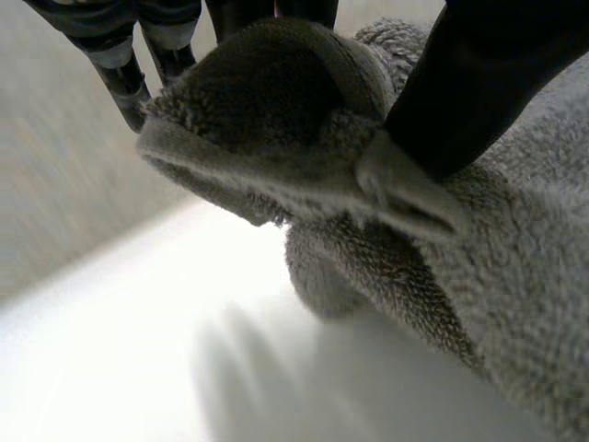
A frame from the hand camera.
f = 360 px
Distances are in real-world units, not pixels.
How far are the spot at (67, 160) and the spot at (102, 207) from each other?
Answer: About 0.090 m.
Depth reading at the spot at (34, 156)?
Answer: About 0.552 m.
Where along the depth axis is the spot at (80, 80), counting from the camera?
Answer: About 0.557 m.
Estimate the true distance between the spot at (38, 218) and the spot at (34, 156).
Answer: About 0.099 m.
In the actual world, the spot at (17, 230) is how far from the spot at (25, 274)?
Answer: About 0.074 m.
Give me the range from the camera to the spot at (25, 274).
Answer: About 0.581 m.
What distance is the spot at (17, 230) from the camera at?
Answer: About 0.564 m.
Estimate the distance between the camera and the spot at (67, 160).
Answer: About 0.573 m.
